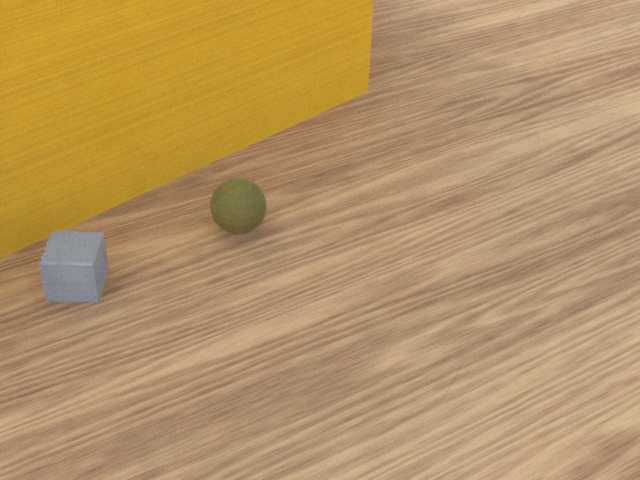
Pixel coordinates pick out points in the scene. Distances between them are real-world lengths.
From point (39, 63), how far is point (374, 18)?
1.479 feet

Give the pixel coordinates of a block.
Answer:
(74, 267)

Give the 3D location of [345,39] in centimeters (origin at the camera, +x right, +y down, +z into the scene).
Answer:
(2.1, -16.7, 77.8)

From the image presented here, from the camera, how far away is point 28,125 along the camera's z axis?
602 mm

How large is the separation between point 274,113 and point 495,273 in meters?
0.237

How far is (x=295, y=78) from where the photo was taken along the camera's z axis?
0.758 meters

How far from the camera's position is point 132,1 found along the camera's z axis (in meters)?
0.613

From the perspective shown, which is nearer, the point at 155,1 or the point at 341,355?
the point at 341,355

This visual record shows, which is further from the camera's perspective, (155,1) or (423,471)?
(155,1)

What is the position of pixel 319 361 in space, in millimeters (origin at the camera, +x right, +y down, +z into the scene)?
(0, 73, 564)

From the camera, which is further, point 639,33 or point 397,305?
point 639,33

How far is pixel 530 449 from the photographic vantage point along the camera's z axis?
1.684ft

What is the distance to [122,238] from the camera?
65.6 cm

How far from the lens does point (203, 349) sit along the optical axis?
0.570 metres

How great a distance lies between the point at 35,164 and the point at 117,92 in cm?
7.4

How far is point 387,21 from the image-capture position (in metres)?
0.950

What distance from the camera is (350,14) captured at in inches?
30.25

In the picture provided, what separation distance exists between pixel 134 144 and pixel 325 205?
0.146 metres
